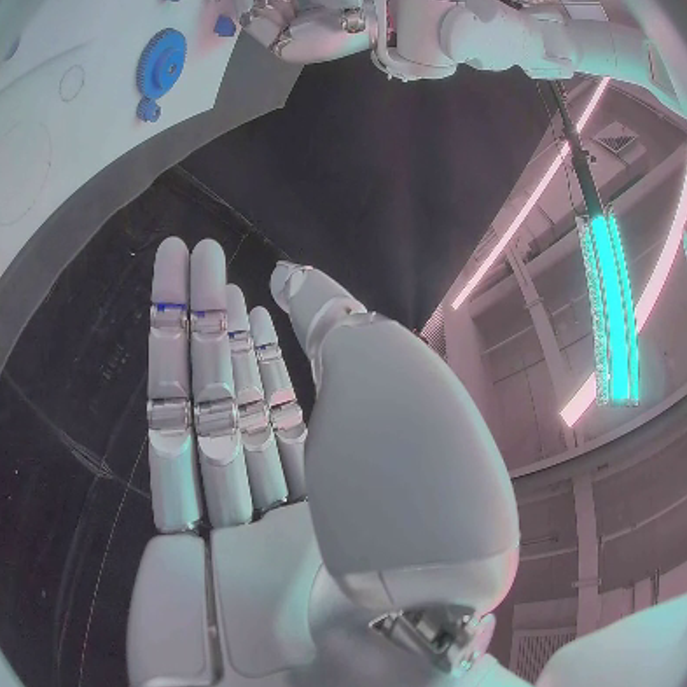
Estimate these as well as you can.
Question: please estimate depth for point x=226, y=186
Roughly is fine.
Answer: 80 cm

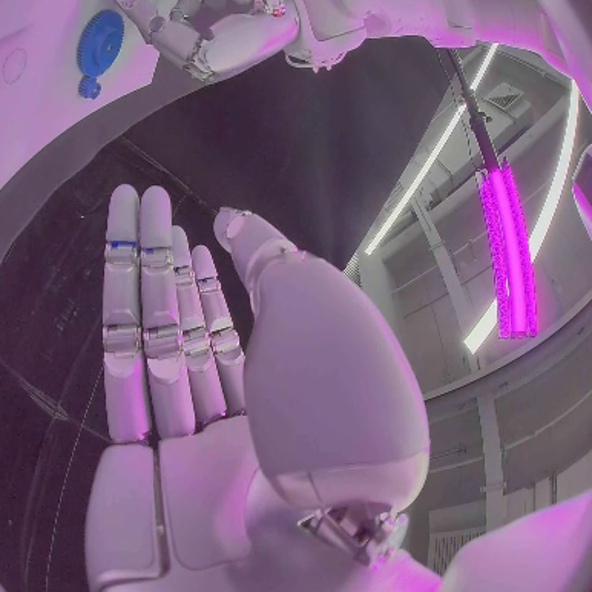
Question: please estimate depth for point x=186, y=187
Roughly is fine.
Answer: 84 cm

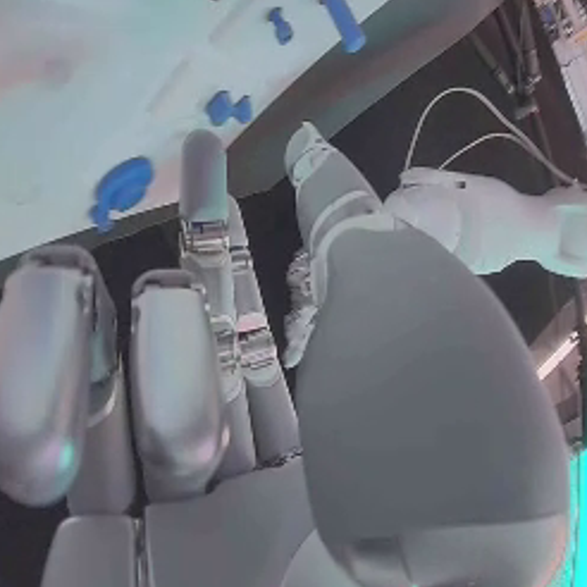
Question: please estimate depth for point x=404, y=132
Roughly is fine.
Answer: 68 cm

